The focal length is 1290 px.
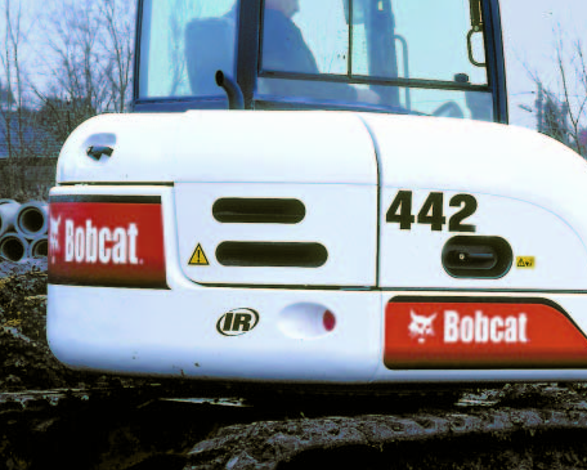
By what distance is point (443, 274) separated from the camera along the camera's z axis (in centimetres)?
461

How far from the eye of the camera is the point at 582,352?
4777 millimetres

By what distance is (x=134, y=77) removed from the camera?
5623 mm

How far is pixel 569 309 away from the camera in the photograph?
15.5 ft

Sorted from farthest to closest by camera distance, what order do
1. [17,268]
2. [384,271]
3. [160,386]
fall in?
1. [17,268]
2. [160,386]
3. [384,271]

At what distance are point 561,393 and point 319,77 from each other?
3613 mm

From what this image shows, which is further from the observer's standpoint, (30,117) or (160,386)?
(30,117)

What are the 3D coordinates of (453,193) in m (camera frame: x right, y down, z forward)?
(0.58, -0.15, 4.63)

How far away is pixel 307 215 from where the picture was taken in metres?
4.56

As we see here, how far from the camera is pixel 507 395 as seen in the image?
606 centimetres

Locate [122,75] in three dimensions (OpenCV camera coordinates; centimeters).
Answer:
(-536, -503, 4115)

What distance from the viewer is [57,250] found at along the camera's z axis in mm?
5084

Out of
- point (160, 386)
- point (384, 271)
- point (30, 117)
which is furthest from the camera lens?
point (30, 117)

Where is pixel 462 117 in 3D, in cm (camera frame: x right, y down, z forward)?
(70, -48, 528)

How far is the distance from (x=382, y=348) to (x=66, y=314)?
4.14 feet

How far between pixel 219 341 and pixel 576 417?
4.68 feet

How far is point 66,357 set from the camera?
4.99 m

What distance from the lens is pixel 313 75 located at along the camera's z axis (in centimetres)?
503

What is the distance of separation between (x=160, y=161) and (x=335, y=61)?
84cm

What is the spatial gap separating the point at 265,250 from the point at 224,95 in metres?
0.81

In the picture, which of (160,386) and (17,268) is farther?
(17,268)

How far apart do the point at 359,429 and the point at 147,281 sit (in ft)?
3.08
